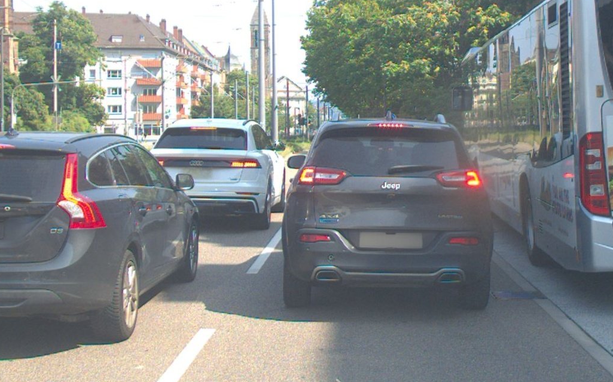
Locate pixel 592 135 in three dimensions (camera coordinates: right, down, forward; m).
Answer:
(2.40, -0.44, 7.95)

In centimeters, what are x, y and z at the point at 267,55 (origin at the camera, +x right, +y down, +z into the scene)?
(-225, -758, 5642)

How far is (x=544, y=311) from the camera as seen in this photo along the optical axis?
8437mm

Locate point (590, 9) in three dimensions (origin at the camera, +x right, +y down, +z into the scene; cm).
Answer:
(236, -144, 782)

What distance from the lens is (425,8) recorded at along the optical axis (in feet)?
207

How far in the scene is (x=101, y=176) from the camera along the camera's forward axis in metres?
6.85

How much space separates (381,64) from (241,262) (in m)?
55.8

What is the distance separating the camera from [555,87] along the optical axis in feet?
30.3

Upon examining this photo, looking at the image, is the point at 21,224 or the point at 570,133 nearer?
the point at 21,224

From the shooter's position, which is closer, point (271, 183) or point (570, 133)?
point (570, 133)

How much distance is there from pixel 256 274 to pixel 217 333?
297 centimetres

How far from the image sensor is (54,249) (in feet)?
21.5

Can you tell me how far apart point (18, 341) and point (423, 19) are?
59.6 m

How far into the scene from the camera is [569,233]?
8.97 metres

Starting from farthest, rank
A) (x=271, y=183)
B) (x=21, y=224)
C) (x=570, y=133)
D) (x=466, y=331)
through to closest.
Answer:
(x=271, y=183) → (x=570, y=133) → (x=466, y=331) → (x=21, y=224)

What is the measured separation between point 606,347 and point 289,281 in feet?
12.0

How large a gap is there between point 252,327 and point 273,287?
1.87 m

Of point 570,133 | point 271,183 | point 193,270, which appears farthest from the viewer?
point 271,183

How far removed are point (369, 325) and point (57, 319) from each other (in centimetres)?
238

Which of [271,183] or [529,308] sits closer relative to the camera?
[529,308]

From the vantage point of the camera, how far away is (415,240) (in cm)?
787

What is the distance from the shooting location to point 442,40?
221ft

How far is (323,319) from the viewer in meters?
8.05
